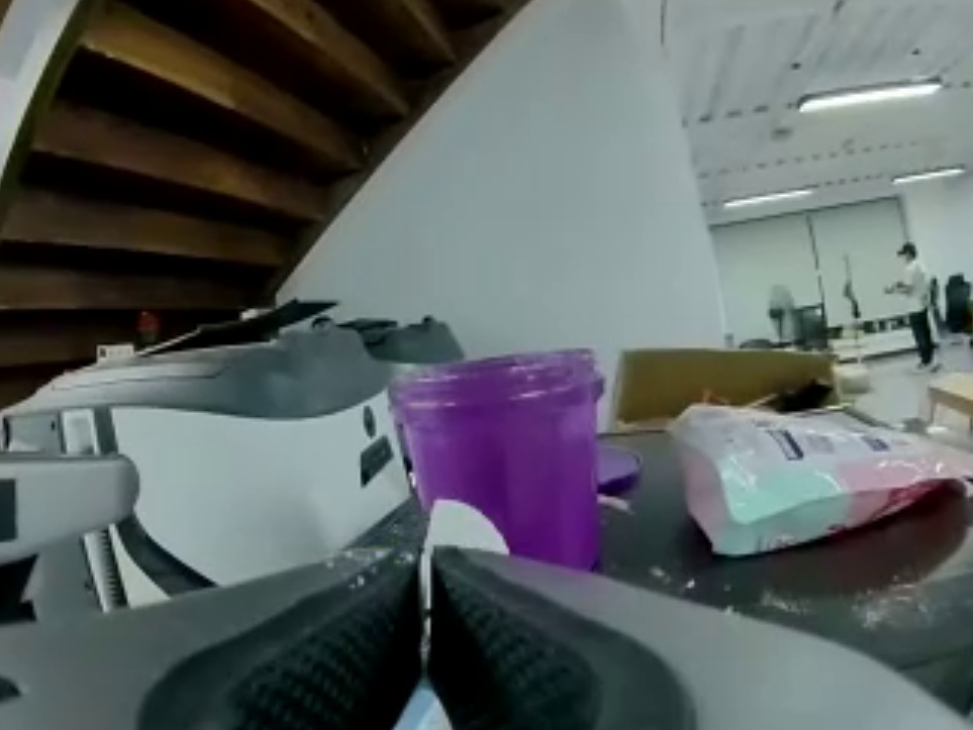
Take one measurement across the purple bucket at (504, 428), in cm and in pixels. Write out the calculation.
True size ≈ 13.3 cm
Opposite edges: (413, 460), (595, 460)
Apparent size = 595 - 413 = 182 px
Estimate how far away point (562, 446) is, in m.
0.299
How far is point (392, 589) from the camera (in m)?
0.095
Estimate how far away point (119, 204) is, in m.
1.251
